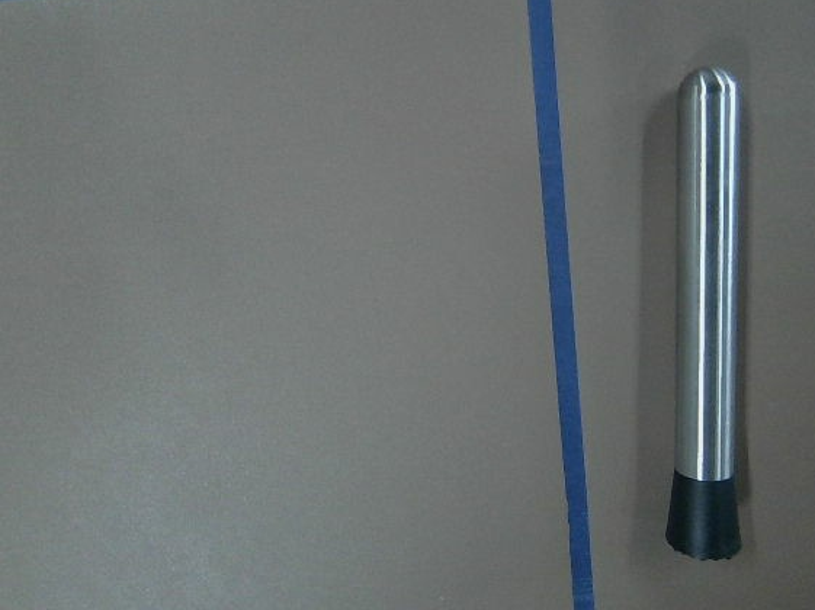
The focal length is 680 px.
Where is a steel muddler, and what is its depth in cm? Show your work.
Pixel: (706, 289)
Opposite edges: (703, 68), (703, 559)
Span in pixels = 559 - 68 = 491 px
Physical span ~ 21.0 cm
Depth = focal length * physical span / span in pixels = 680 * 21.0 / 491 = 29.1 cm
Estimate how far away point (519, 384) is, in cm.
30.6
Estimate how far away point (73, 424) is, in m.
0.30
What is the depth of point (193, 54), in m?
0.28
